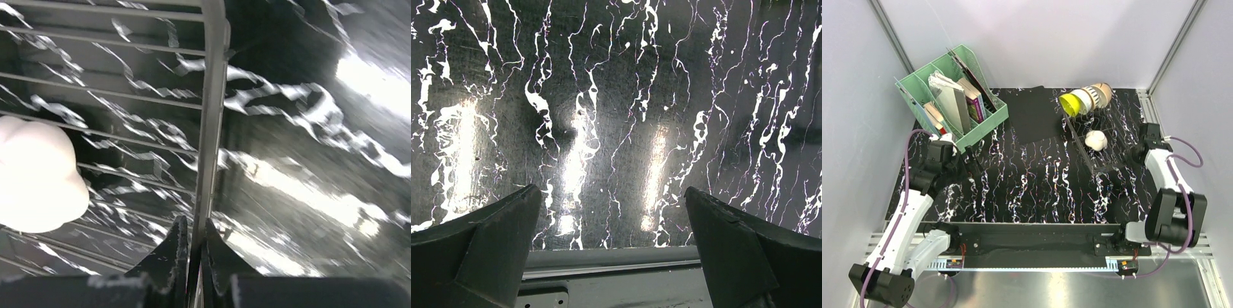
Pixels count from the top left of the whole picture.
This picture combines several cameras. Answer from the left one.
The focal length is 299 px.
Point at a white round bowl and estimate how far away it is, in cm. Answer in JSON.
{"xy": [23, 183], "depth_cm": 21.4}
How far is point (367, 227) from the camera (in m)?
0.201
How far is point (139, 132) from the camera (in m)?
0.224
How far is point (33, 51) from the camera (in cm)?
22.0
